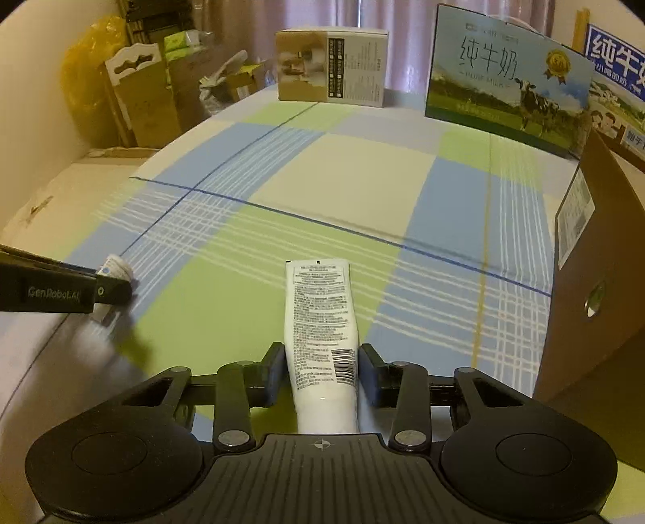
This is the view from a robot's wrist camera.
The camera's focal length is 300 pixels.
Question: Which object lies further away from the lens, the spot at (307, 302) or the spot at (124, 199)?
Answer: the spot at (124, 199)

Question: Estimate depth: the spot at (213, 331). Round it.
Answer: 18 centimetres

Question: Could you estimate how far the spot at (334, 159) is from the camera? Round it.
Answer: 32 centimetres

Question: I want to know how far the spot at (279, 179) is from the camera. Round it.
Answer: 29 centimetres

